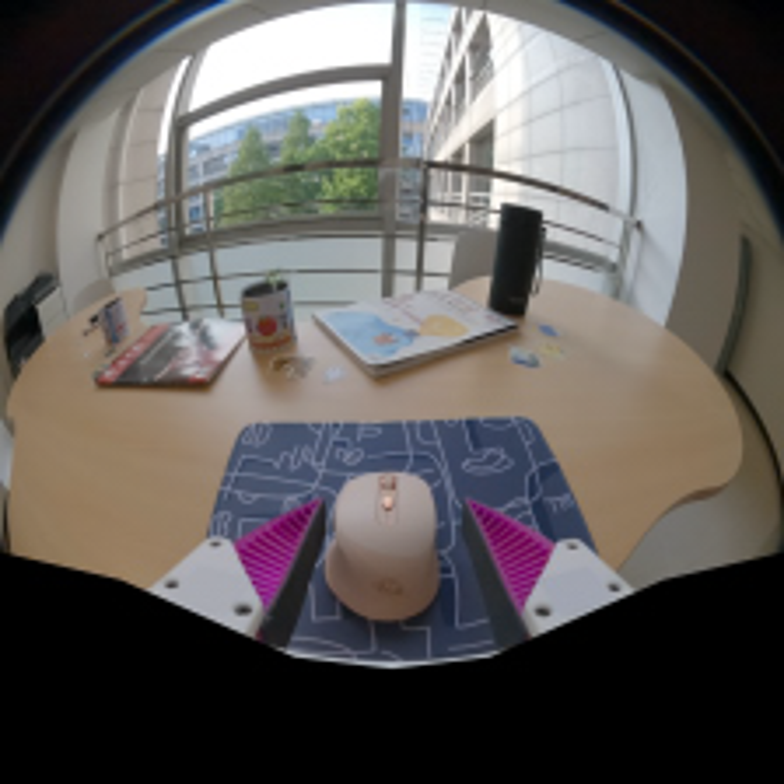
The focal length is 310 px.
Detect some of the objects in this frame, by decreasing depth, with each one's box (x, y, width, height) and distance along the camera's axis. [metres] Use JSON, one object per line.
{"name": "gray chair", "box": [448, 228, 49, 59], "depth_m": 1.131}
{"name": "black cylindrical speaker", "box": [486, 203, 56, 112], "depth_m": 0.468}
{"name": "small yellow sticker", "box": [539, 340, 25, 20], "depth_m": 0.448}
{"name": "white illustrated book", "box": [312, 290, 206, 84], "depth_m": 0.440}
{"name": "small blue sticker", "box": [511, 346, 28, 22], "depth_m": 0.422}
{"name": "red and black magazine", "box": [94, 318, 151, 67], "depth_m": 0.392}
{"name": "printed tin can", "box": [242, 280, 56, 70], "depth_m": 0.371}
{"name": "dark blue mouse pad", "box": [210, 416, 385, 249], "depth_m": 0.254}
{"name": "beige computer mouse", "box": [326, 472, 115, 148], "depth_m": 0.144}

